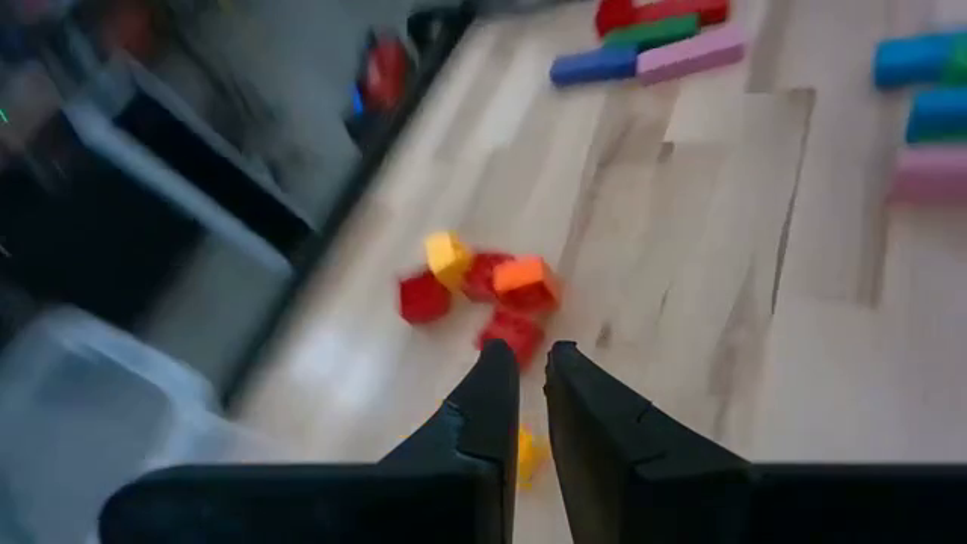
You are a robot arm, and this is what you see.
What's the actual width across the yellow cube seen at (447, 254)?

3 cm

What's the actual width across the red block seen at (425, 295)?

4 cm

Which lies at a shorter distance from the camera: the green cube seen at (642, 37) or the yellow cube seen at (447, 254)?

the yellow cube

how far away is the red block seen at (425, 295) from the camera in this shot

34 cm

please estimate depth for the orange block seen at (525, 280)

30 cm

